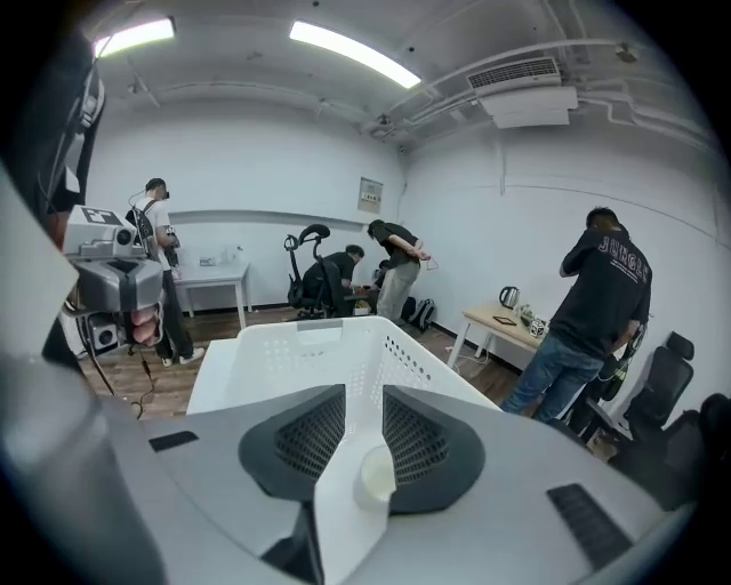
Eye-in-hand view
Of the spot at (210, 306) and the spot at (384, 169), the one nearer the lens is the spot at (210, 306).
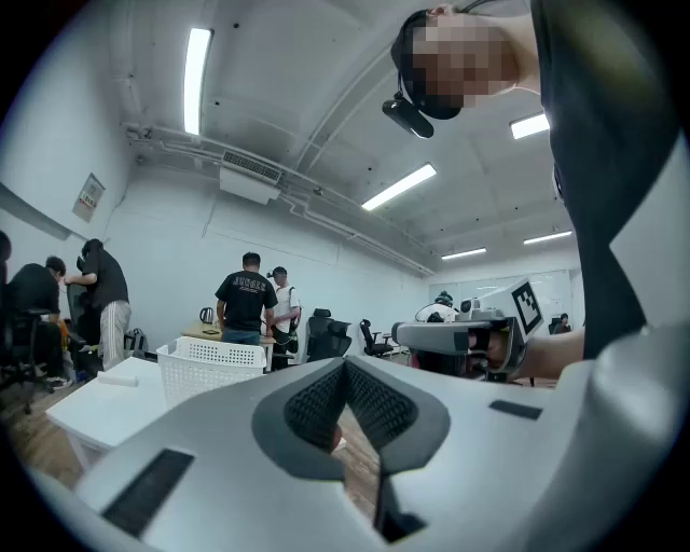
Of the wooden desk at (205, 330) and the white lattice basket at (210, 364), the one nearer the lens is the white lattice basket.
